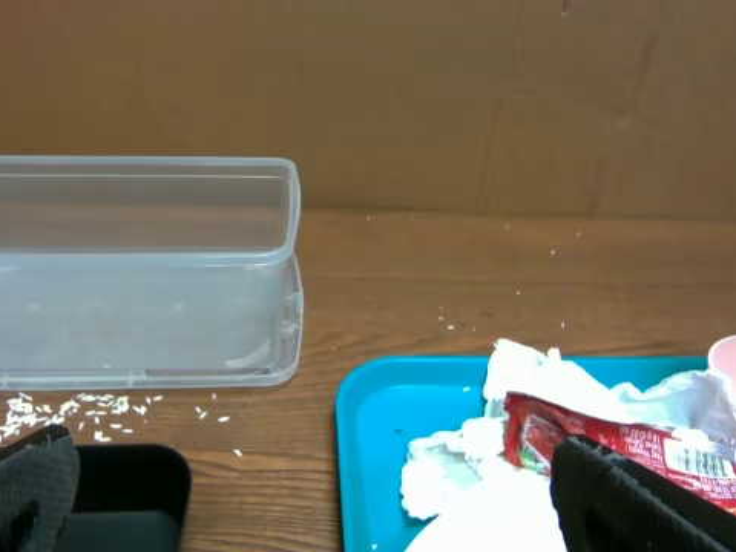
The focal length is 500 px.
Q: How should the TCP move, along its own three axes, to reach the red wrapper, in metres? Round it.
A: 0.22 to the right, 0.14 down, 0.12 forward
